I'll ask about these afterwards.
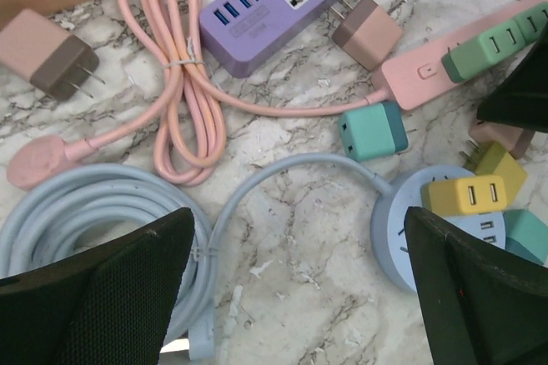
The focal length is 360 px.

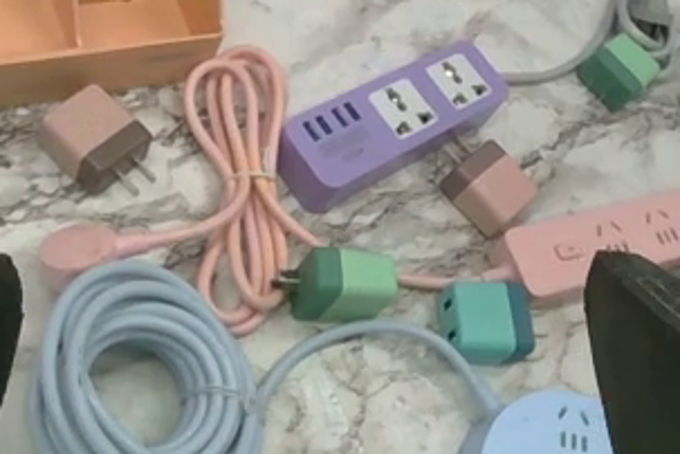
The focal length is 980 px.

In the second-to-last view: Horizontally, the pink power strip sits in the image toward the right.
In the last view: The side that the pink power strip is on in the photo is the right.
